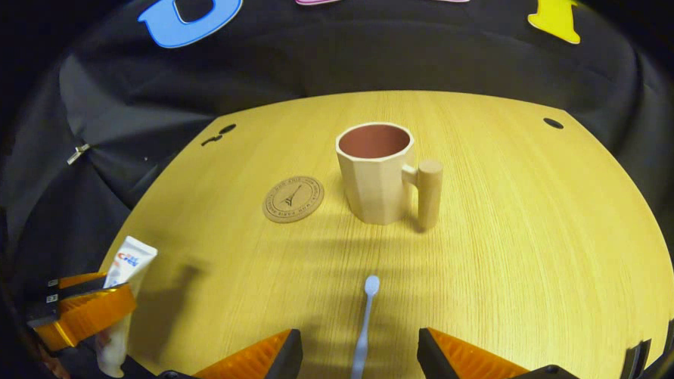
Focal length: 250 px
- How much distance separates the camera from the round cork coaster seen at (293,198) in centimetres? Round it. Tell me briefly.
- It's roughly 34 cm from the lens.
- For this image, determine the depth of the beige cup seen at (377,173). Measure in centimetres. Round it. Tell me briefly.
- Around 22 cm.
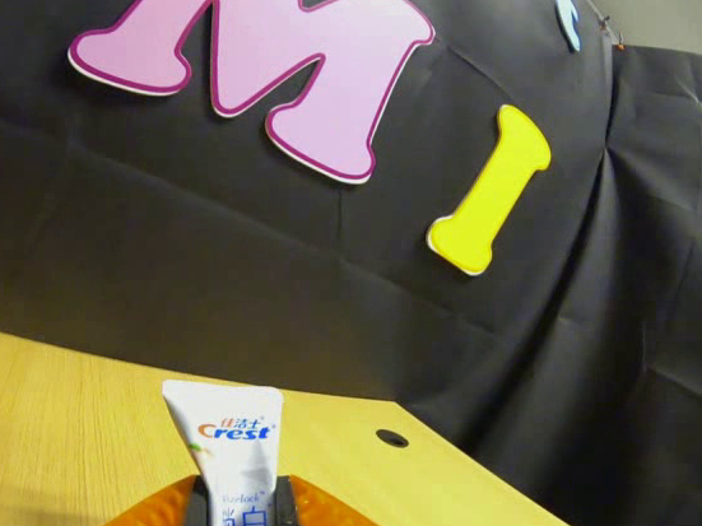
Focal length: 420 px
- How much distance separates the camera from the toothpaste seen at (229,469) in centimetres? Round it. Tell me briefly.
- It's roughly 11 cm from the lens.
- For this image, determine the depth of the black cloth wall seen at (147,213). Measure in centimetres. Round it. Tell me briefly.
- Around 36 cm.
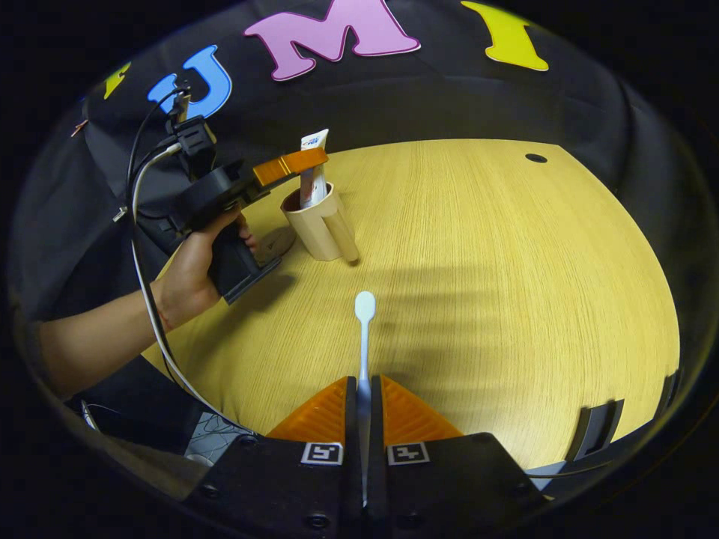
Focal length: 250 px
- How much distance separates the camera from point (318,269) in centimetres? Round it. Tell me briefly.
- It's roughly 35 cm from the lens.
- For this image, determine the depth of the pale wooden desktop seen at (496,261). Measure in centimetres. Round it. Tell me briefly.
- Around 26 cm.
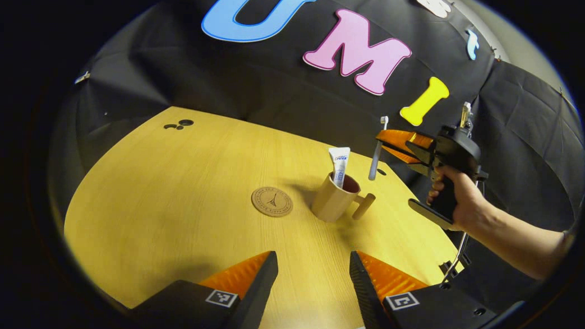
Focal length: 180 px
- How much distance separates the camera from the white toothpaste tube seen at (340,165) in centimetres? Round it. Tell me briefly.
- It's roughly 35 cm from the lens.
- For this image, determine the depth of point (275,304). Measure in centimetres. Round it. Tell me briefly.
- Around 18 cm.
